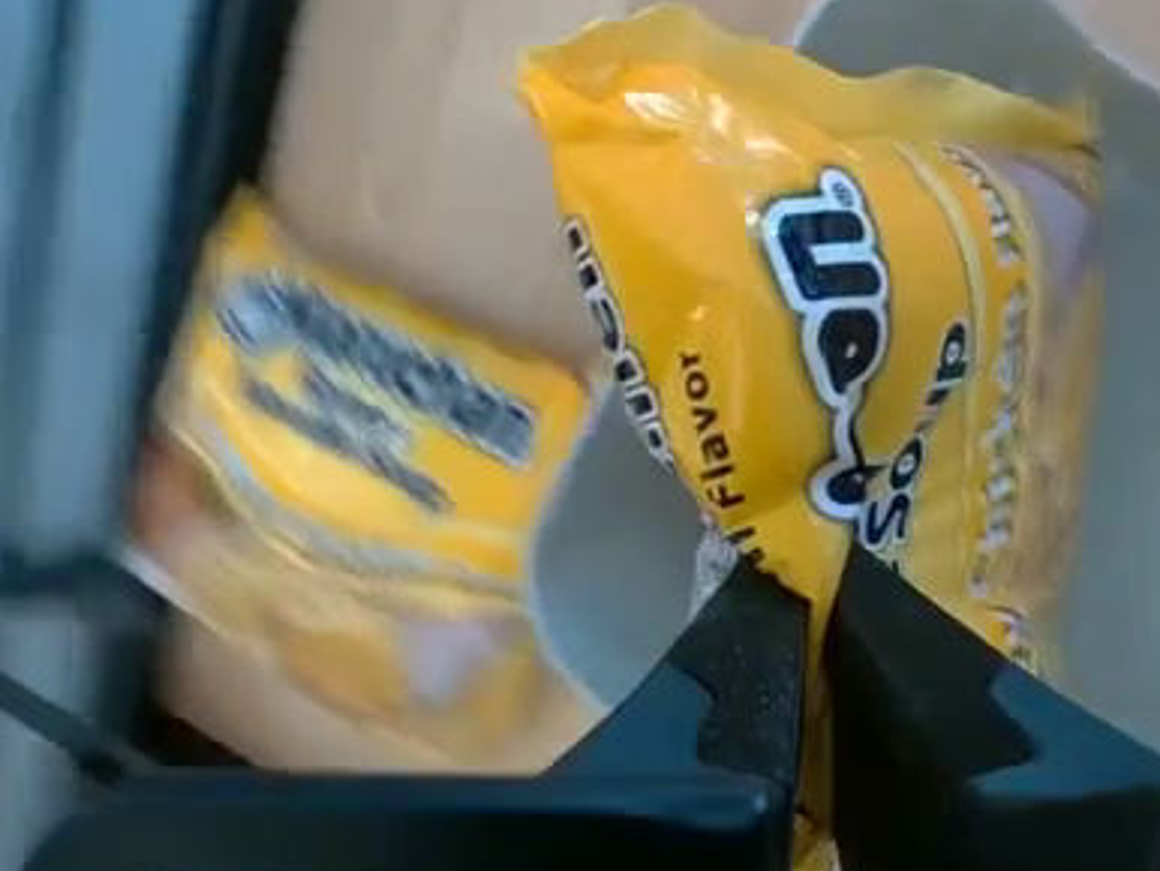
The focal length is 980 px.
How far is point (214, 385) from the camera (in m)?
0.260
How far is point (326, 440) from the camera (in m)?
0.248
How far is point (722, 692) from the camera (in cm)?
6.9
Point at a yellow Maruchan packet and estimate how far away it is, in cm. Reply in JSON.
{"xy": [374, 433], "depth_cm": 24.3}
